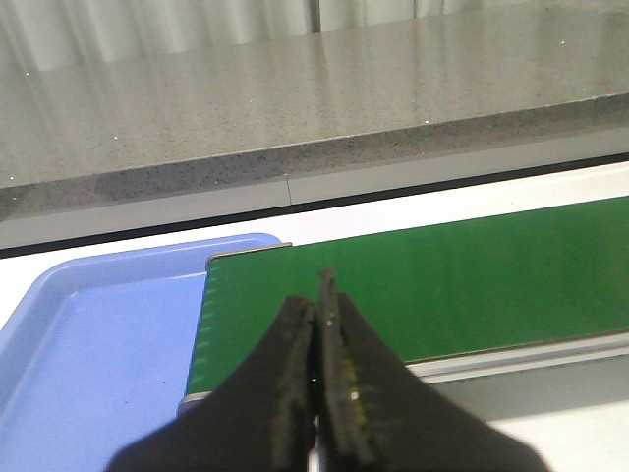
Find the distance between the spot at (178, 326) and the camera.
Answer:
It's 46.3 cm away.
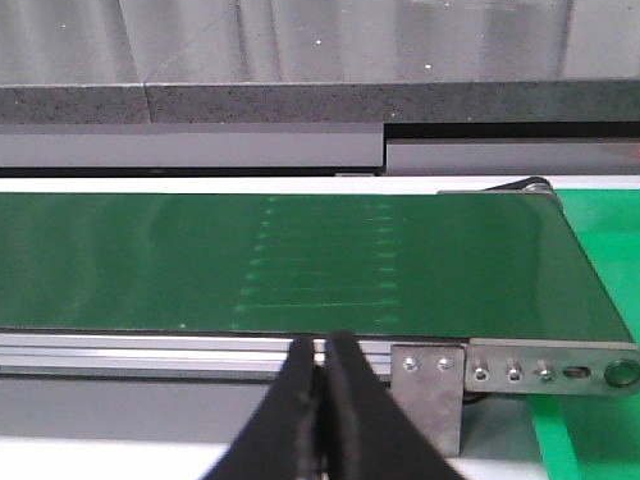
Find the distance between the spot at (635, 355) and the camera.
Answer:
It's 28.7 cm away.
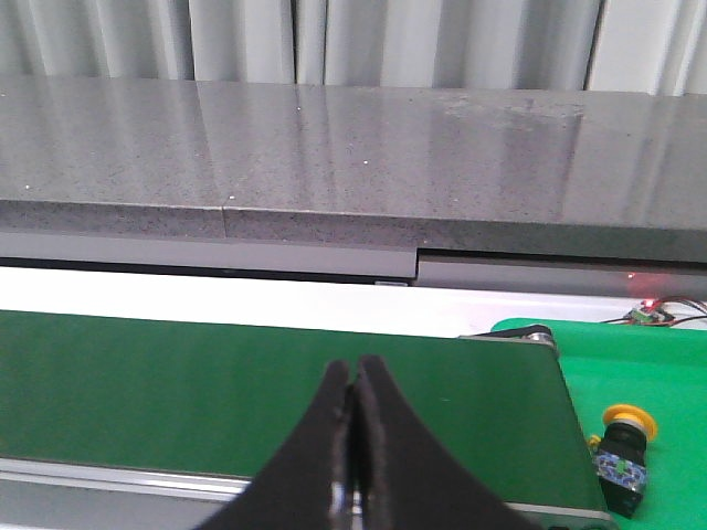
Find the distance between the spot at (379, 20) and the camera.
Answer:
It's 115.5 cm away.
